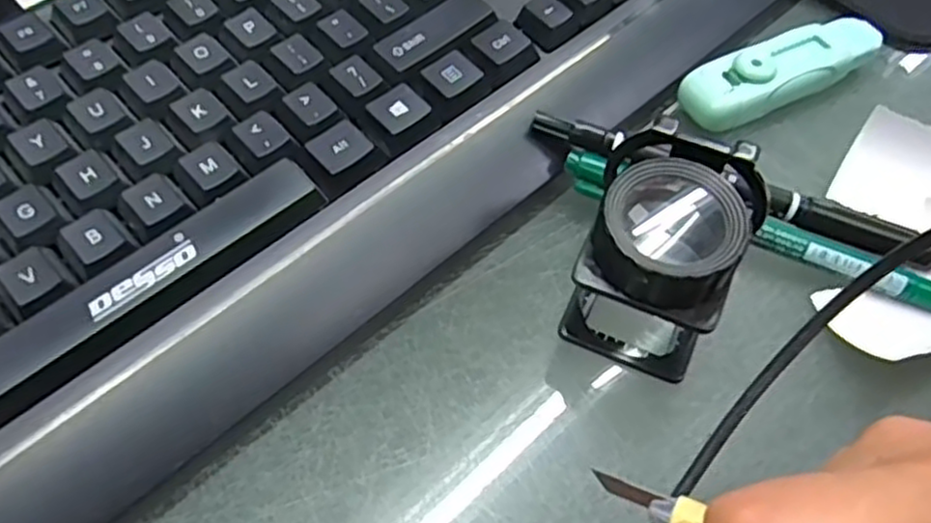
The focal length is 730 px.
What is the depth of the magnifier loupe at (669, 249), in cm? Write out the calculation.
Edge pixels: (662, 116), (662, 380)
Physical size across the view ~ 7.7 cm
Apparent size = 380 - 116 = 264 px
Distance from the camera = focal length * physical size / apparent size = 730 * 7.7 / 264 = 21.3 cm
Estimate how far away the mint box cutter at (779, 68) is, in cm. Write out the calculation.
Edge pixels: (684, 112), (878, 30)
Physical size across the view ~ 8.2 cm
Apparent size = sqrt((878 - 684)**2 + (112 - 30)**2) = 211 px
Distance from the camera = focal length * physical size / apparent size = 730 * 8.2 / 211 = 28.4 cm
